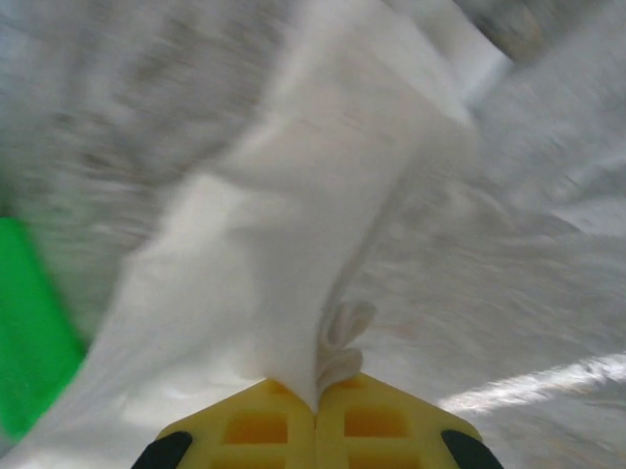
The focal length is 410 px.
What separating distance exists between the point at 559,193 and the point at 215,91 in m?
0.254

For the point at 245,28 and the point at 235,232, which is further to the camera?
the point at 235,232

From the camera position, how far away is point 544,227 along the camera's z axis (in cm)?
21.0

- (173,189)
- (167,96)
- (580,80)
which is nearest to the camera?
(580,80)

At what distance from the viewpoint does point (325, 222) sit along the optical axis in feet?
0.920

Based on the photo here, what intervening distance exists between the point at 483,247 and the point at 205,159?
236 mm

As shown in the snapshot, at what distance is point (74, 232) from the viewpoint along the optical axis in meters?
0.551

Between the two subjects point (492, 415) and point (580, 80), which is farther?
point (492, 415)

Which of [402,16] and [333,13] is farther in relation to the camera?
[333,13]

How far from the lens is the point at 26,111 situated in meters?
0.537

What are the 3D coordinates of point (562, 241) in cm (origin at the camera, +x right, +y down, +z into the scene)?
(12.8, 0.4, 20.7)

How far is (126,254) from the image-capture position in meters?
0.478

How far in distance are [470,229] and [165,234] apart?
0.987 ft

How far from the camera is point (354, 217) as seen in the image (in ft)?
0.884

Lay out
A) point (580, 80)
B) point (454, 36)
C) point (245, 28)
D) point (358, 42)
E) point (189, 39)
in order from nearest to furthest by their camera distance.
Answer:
1. point (580, 80)
2. point (454, 36)
3. point (358, 42)
4. point (245, 28)
5. point (189, 39)

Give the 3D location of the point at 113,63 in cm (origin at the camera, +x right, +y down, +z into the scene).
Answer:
(-19.7, -16.9, 39.4)

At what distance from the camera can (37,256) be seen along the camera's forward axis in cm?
65.1

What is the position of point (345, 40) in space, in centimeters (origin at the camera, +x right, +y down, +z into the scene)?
(2.0, -11.9, 24.6)

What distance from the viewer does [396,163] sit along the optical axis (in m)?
0.247

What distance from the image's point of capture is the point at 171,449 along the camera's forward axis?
5.9 centimetres

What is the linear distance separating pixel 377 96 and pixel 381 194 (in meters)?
0.059

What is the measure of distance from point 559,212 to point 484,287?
0.059m

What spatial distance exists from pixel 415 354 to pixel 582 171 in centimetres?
15.3
